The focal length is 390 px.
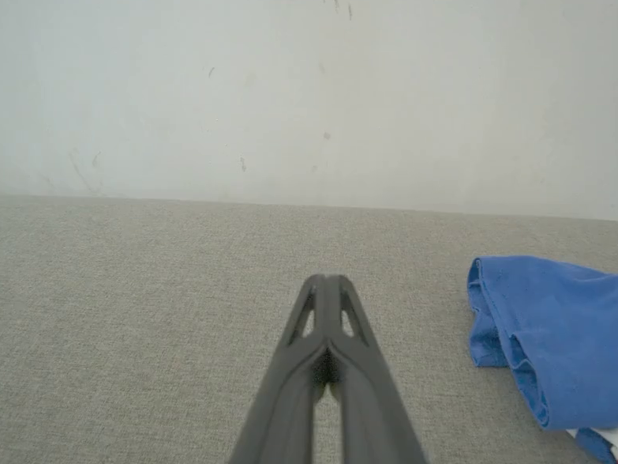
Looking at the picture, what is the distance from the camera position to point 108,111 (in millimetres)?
568

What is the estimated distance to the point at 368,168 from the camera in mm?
567

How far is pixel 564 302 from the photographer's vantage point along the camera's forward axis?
9.47 inches

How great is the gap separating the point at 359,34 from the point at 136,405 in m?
0.454

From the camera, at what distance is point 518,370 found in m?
0.209

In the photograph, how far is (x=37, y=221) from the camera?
40.3 centimetres

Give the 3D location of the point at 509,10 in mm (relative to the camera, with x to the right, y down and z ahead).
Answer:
(236, -261, 441)

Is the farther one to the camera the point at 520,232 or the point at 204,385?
the point at 520,232

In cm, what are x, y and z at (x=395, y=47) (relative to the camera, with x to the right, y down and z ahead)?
(10.7, -23.0, 47.7)

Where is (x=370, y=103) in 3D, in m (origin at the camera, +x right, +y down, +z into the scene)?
(0.082, -0.171, 0.518)

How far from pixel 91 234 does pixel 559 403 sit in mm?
390

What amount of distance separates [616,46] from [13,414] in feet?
2.184

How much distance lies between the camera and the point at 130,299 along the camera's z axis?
0.938 ft

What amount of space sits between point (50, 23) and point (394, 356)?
0.588 m

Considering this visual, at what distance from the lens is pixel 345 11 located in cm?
46.3

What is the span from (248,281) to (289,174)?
30.7 cm

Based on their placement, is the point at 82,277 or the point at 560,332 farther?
the point at 82,277

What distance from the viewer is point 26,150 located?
61.9 cm

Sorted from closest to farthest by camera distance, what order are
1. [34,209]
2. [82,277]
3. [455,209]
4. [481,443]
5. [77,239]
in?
[481,443], [82,277], [77,239], [34,209], [455,209]

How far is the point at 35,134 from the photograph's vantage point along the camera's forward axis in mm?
602

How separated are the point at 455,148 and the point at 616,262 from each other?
25.1 cm

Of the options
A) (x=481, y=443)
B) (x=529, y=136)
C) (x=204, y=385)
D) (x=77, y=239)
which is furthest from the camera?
(x=529, y=136)

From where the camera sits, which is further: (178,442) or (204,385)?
(204,385)
